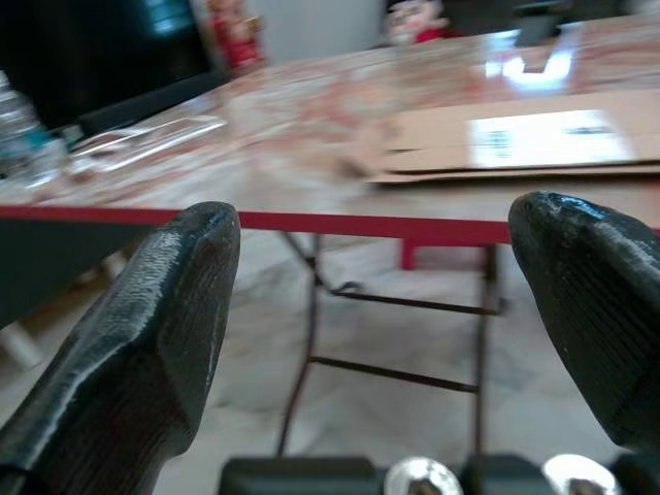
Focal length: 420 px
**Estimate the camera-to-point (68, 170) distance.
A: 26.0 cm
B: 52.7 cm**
B

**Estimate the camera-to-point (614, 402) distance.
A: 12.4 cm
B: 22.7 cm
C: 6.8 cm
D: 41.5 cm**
C

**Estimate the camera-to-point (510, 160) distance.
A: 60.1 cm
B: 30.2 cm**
B

